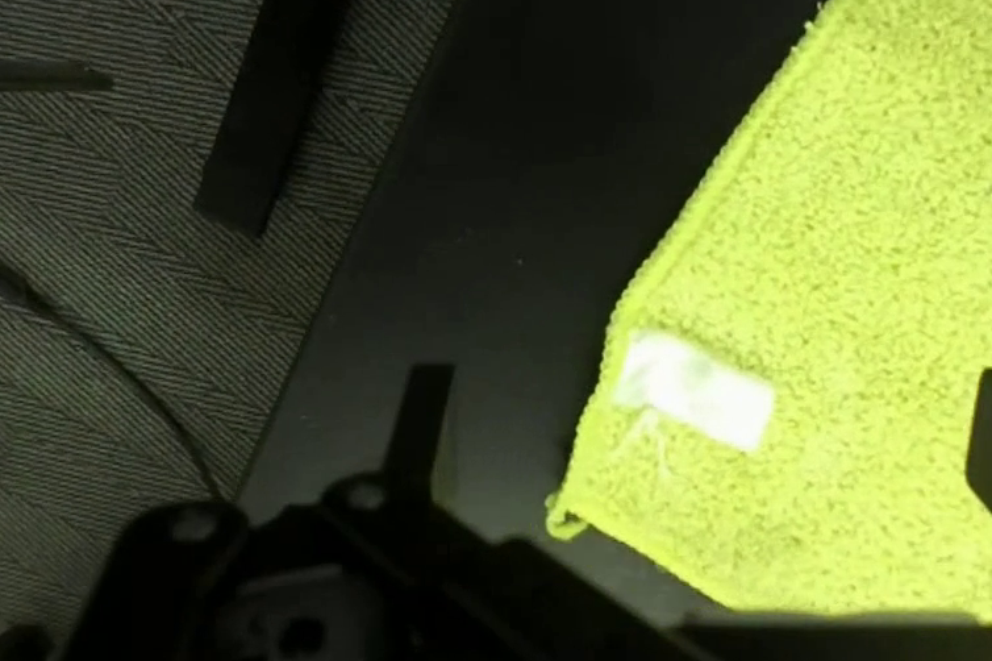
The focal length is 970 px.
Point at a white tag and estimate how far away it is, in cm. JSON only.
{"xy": [696, 391], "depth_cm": 23.5}
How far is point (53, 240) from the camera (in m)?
1.063
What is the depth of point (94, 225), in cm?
105.3
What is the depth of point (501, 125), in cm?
22.9
